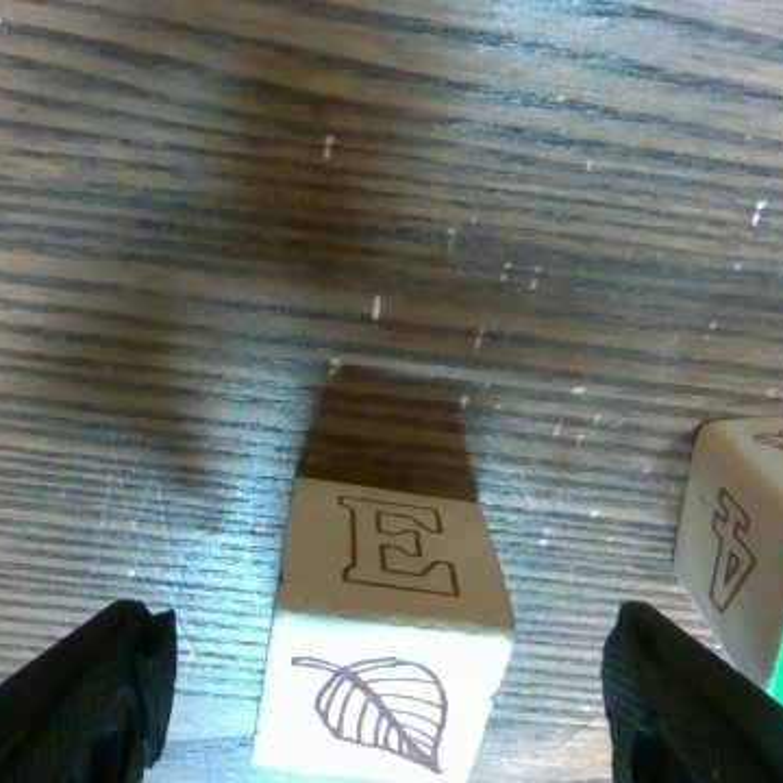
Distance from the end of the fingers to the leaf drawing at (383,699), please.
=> 0.9 centimeters.
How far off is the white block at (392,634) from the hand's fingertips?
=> 1.3 centimeters.
